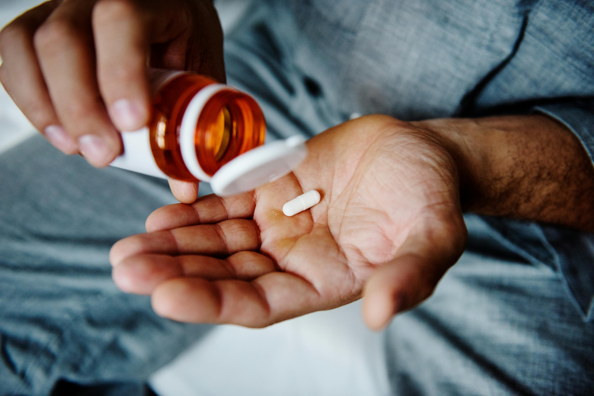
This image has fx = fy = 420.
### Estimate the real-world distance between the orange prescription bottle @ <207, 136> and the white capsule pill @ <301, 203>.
57mm

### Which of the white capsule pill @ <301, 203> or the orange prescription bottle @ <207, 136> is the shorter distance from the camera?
the orange prescription bottle

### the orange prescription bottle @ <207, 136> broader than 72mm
no

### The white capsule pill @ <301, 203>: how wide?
7mm

